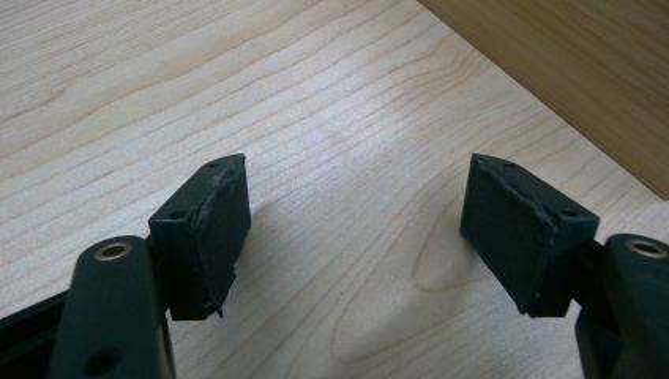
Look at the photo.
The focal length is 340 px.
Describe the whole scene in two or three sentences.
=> Two dark gripper fingers reach in from the lower left and lower right, with nothing held between them. Below them is a pale surface with a wavy wood grain. A darker brown wood-grained area fills the top right corner.
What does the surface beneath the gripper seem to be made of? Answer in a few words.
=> Wood or wood-look laminate
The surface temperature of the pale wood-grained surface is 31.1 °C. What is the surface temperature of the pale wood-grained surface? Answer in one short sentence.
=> Its surface temperature is 31.1 °C.
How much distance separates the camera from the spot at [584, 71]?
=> 10.7 cm
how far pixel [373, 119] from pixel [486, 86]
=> 4.6 cm
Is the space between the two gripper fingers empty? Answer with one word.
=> Yes
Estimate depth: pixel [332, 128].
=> 12.0 cm
